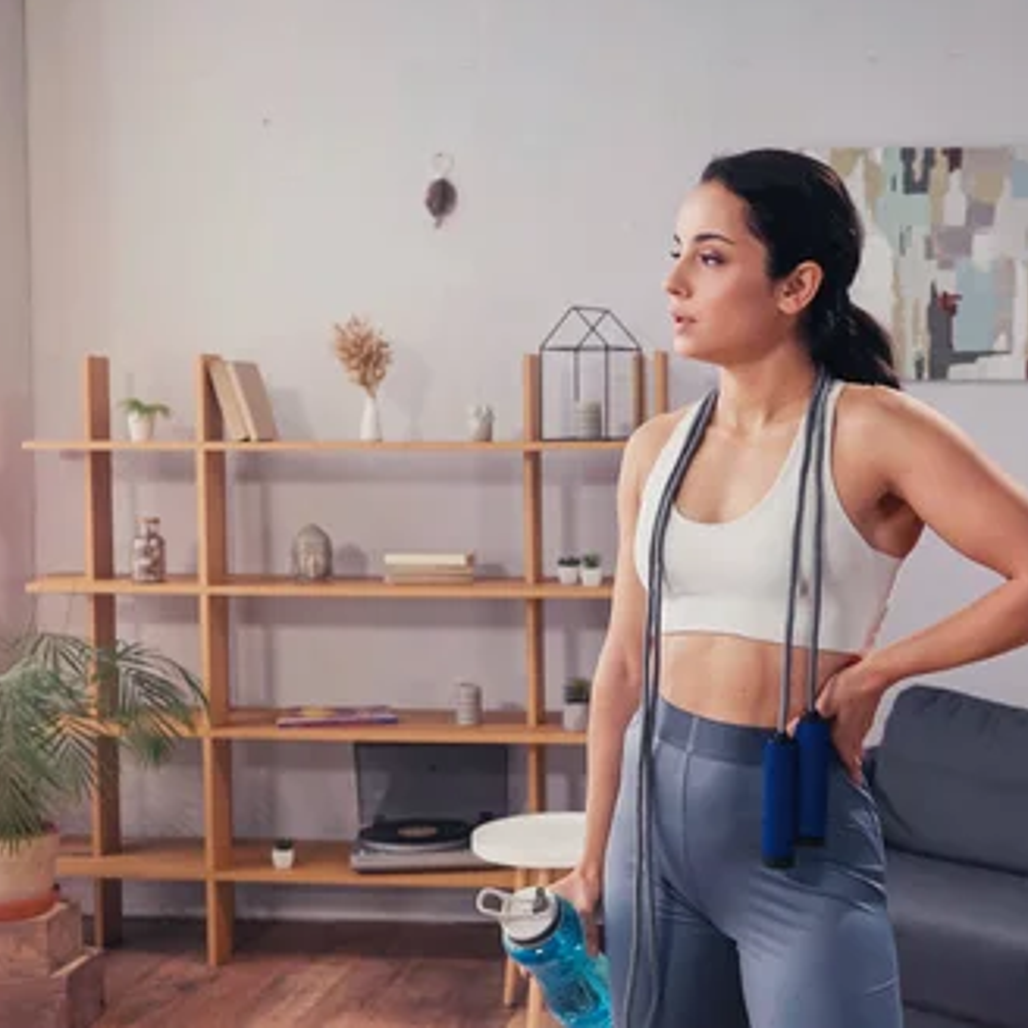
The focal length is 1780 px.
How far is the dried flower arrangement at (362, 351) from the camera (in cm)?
409.8
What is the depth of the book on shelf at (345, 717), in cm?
413.3
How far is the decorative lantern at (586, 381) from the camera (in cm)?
425.4
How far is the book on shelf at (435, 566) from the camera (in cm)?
406.2
